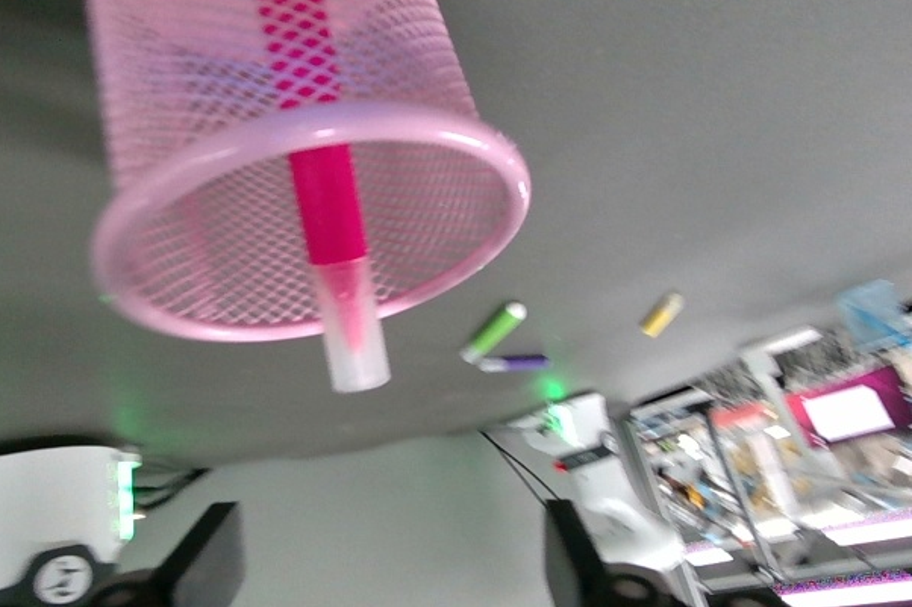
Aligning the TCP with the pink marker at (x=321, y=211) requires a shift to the left.
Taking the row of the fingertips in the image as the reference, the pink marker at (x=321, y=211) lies above it.
